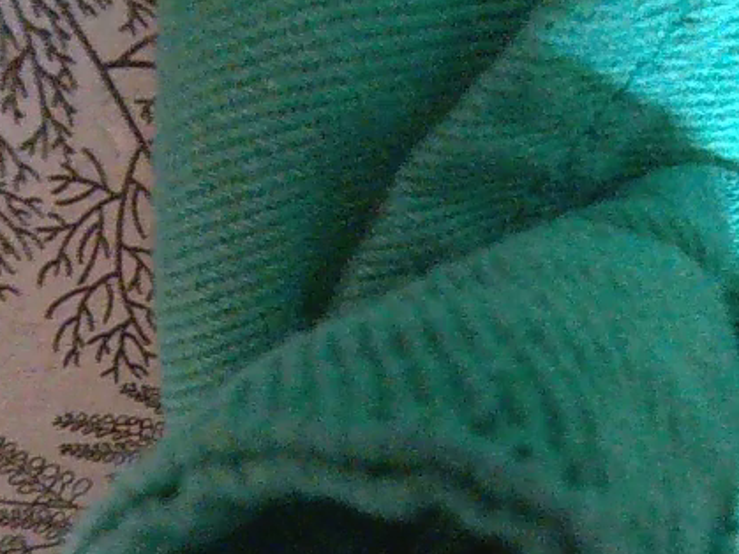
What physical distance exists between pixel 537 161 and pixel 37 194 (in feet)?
0.155

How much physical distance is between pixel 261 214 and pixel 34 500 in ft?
0.124

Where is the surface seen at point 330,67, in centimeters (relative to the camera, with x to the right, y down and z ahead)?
(-0.3, -1.9, 6.4)

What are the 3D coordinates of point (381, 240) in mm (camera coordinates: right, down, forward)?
(1, -4, 70)

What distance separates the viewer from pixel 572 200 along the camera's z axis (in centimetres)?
7.3

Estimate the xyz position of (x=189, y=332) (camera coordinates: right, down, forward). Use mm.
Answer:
(-18, 6, 70)

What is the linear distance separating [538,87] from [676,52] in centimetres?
1.6

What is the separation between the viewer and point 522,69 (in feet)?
0.221

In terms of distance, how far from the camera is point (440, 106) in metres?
0.069

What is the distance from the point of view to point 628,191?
0.073 meters

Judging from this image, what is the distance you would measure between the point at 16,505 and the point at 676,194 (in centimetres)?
7.6

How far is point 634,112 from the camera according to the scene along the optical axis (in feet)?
0.236

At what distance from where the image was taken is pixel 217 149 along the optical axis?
0.214 ft

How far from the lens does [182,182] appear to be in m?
0.067

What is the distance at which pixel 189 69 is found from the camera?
65mm

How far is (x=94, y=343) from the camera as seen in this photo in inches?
2.74
